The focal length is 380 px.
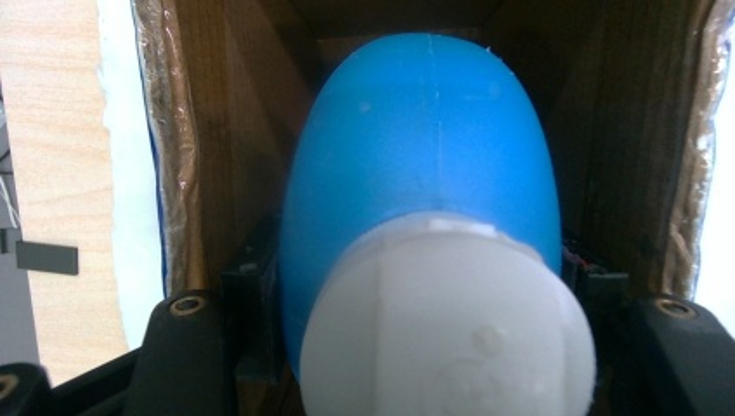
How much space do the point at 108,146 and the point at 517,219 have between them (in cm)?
27.4

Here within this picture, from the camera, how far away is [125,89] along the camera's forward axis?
0.239m

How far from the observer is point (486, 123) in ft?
0.247

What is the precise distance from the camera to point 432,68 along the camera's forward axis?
3.04 inches

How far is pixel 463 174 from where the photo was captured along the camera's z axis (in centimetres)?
7.3

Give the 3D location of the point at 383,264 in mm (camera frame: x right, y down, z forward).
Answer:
(3, 9, 60)

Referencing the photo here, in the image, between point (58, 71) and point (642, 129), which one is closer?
point (642, 129)

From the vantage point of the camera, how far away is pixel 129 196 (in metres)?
0.257

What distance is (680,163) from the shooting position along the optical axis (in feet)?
0.236

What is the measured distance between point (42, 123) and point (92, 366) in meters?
0.186

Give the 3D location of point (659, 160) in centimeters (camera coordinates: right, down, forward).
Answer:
(6.1, -1.0, 7.8)

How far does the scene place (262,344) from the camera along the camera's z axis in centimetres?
7.8

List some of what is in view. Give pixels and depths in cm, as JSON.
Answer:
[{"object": "white cap", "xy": [446, 330], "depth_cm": 5.5}, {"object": "blue bottle", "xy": [425, 163], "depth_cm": 7.2}]

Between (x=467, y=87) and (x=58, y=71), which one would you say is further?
(x=58, y=71)

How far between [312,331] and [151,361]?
1.03 inches

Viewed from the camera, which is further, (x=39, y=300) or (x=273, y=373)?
(x=39, y=300)

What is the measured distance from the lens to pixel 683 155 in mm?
71

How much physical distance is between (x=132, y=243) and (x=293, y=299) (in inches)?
9.43
